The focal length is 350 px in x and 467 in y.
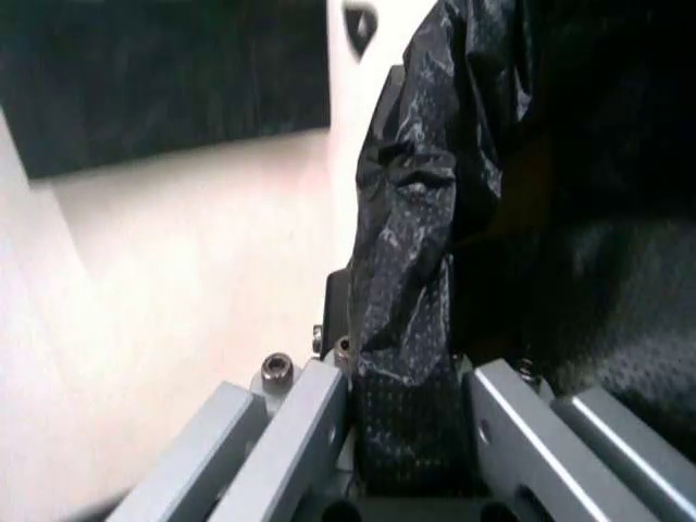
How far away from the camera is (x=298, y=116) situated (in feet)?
1.321

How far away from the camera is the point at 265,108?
1.256 ft

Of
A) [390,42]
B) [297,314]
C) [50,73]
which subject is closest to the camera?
[50,73]

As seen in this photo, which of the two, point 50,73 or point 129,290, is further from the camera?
point 129,290

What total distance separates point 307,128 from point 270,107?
0.050 m

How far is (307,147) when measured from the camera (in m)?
0.457

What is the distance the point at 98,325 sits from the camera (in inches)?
16.69

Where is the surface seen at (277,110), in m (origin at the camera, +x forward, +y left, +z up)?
(0.389, 0.075, 0.131)

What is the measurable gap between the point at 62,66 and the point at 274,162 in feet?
0.710

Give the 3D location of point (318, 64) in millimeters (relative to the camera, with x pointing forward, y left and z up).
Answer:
(393, 31, 171)

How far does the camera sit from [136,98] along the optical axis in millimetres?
330

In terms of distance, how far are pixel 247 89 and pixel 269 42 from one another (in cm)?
4.3

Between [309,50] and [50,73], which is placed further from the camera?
[309,50]

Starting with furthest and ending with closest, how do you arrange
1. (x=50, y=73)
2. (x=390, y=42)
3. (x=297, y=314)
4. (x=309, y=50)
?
(x=297, y=314) → (x=390, y=42) → (x=309, y=50) → (x=50, y=73)

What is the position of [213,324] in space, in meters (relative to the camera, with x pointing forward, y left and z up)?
(0.487, 0.183, -0.060)

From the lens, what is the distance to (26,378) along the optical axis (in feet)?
1.346

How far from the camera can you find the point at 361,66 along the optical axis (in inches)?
17.43

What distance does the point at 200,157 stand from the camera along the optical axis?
1.344ft

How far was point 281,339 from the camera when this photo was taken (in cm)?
54.2

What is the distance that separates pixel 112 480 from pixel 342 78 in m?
0.532

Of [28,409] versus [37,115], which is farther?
[28,409]

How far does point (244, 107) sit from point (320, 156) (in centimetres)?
12.1

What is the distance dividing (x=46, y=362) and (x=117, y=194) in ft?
0.595
